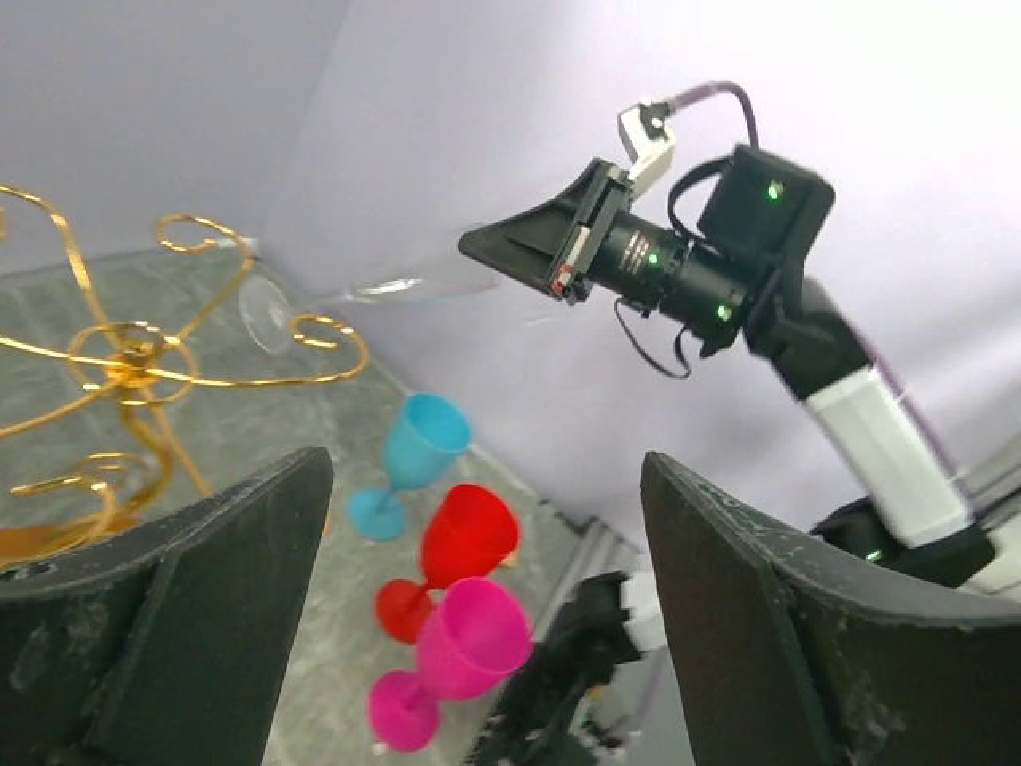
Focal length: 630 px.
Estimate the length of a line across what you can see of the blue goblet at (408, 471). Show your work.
Actual size ≈ 18.5 cm
Endpoints: (370, 538), (449, 401)
Size in the image = √((449 − 370)² + (538 − 401)²) = 158 px
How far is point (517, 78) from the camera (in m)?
0.78
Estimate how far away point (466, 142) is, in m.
0.83
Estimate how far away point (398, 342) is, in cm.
98.9
